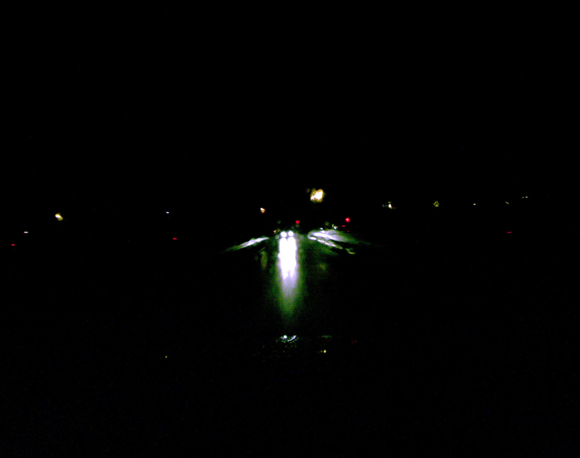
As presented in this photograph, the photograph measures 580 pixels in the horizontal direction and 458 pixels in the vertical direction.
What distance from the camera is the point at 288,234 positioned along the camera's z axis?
125 feet

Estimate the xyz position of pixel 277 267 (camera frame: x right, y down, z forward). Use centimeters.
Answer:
(-59, 160, 893)

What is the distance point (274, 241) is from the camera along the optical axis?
29.8 meters

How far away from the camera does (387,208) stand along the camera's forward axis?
6051cm

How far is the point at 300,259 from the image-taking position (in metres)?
11.0

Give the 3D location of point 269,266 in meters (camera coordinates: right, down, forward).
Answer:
(-0.97, 1.59, 9.23)

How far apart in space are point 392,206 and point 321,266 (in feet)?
198

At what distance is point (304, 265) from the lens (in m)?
9.36

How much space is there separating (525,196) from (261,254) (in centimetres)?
3248

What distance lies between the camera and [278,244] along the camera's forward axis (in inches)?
903

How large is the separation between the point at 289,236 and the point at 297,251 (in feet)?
75.6

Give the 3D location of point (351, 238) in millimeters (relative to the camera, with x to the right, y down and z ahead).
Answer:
(3639, 446, 12304)

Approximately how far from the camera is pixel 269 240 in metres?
29.7

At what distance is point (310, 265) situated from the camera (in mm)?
9114

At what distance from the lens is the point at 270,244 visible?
76.8 ft
